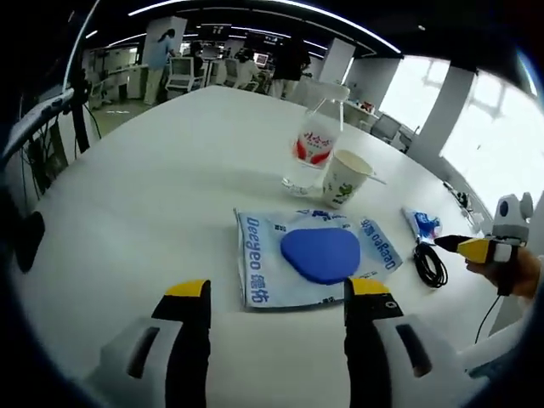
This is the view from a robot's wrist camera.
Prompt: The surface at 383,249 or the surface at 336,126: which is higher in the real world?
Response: surface at 336,126

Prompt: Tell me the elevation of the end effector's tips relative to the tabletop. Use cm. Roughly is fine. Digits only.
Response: 5

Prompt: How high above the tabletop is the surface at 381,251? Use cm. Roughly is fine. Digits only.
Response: 2

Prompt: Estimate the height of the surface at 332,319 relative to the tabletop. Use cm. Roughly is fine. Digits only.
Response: 0

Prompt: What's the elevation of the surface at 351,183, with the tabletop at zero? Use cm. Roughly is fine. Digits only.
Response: 6

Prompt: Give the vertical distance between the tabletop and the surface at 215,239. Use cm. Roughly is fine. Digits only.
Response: 0

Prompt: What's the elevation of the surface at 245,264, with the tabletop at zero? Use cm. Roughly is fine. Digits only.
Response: 2

